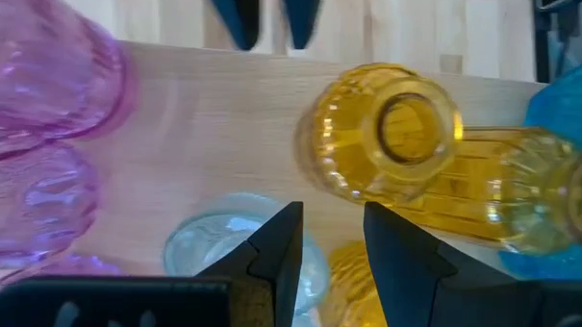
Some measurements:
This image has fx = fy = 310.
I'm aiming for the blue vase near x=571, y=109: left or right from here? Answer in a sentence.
To center on the blue vase near x=571, y=109, the arm must translate right.

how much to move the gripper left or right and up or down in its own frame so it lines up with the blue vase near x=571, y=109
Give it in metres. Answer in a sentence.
Aligning the claw with the blue vase near x=571, y=109 in the gripper frame takes 0.144 metres to the right and 0.022 metres up.

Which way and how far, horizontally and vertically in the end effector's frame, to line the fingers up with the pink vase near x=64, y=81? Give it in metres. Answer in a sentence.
The sideways and vertical offset from the gripper's axis to the pink vase near x=64, y=81 is 0.105 metres to the left and 0.044 metres up.

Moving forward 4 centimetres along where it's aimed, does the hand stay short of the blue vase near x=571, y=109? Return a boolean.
true

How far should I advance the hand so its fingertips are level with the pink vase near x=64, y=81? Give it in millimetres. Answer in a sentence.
The fingertips would draw even with the pink vase near x=64, y=81 after a forward move of 26 millimetres.

